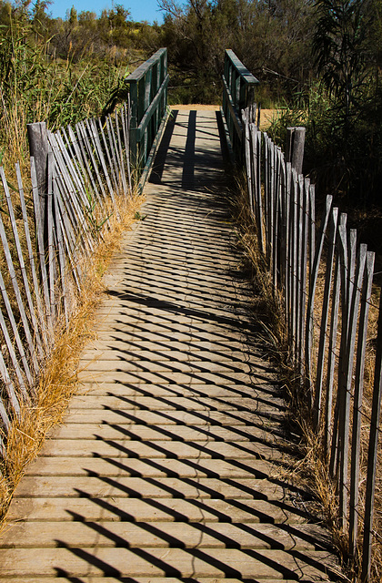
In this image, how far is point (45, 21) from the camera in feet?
41.2

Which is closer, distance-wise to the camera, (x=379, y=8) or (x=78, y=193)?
(x=78, y=193)

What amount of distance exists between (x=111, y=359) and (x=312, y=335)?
4.34ft

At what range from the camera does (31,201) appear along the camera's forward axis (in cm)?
602

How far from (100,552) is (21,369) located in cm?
125

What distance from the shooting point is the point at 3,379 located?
270 cm

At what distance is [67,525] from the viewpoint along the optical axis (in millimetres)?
2469

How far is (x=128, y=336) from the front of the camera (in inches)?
160

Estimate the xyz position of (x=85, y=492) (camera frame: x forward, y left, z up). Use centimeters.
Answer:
(264, 47, -90)

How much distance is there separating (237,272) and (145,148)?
3.21 m

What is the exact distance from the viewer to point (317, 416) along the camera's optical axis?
2873 mm

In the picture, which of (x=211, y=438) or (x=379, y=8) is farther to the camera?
(x=379, y=8)

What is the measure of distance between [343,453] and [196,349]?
5.34ft

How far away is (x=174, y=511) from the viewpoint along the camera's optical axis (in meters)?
2.54

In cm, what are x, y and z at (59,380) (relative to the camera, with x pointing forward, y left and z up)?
(339, 75, -51)

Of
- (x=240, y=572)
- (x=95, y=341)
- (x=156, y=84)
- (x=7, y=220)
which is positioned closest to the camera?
(x=240, y=572)

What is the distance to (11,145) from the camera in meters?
6.29

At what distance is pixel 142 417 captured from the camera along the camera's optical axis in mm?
3180

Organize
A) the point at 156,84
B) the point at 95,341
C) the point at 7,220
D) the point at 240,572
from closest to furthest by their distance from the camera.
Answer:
the point at 240,572, the point at 95,341, the point at 7,220, the point at 156,84

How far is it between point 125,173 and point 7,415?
13.2ft

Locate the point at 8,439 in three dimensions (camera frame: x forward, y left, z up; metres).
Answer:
(2.73, 0.84, -0.68)

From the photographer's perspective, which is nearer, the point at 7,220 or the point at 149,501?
the point at 149,501

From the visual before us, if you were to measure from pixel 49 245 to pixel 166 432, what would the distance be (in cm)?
137
